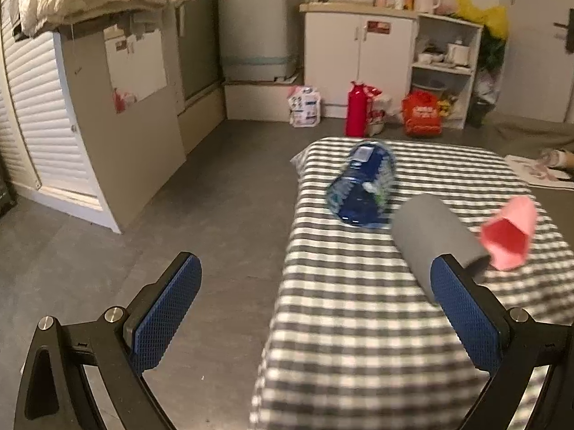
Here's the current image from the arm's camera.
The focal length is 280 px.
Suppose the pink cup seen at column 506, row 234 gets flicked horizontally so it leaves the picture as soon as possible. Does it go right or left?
right
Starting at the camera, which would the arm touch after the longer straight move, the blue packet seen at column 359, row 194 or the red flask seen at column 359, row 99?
the red flask
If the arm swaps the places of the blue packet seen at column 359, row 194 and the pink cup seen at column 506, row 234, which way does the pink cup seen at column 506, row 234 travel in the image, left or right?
left
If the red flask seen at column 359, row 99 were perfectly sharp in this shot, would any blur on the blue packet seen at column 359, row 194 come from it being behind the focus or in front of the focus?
in front of the focus
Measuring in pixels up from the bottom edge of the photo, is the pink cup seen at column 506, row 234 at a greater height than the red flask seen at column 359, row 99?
no
